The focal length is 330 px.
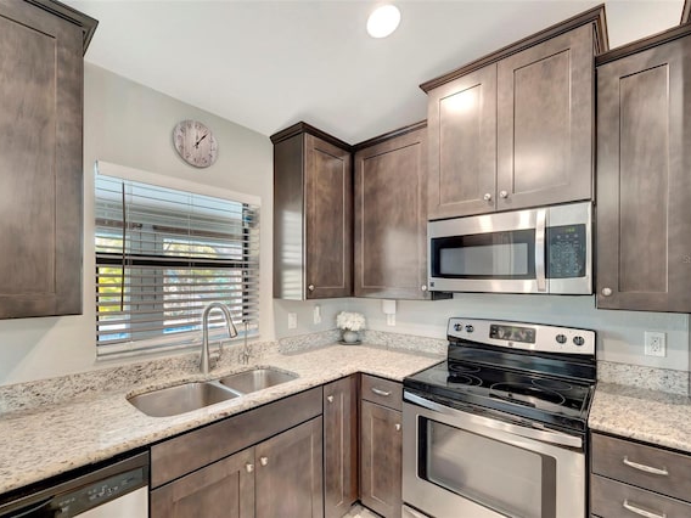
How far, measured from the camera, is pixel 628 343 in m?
1.73

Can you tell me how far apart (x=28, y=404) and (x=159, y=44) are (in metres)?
1.71

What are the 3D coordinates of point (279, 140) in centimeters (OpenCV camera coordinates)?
(-47, -83, 233)

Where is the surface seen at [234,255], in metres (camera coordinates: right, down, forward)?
(-0.73, -0.02, 2.15)

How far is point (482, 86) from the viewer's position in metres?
1.78

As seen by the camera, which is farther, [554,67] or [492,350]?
[492,350]

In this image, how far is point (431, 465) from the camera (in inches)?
68.5

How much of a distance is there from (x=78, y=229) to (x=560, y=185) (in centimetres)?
204

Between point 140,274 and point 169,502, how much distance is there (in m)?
1.05

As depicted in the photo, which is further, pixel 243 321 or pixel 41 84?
pixel 243 321

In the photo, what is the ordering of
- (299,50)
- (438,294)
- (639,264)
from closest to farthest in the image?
1. (639,264)
2. (299,50)
3. (438,294)

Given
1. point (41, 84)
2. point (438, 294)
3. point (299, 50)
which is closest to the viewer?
point (41, 84)

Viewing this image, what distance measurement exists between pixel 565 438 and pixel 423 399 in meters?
0.61

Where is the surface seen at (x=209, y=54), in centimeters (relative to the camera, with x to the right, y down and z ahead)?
(-70, -105, 169)

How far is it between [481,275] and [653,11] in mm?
1395

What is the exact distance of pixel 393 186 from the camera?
230 cm

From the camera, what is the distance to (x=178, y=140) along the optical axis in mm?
1864

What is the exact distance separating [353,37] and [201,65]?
811 mm

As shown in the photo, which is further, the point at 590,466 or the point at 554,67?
the point at 554,67

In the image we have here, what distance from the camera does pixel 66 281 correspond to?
1.22 m

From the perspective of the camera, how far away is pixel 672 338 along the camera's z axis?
5.34ft

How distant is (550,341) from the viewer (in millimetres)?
1878

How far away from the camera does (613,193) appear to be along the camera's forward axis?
147 centimetres
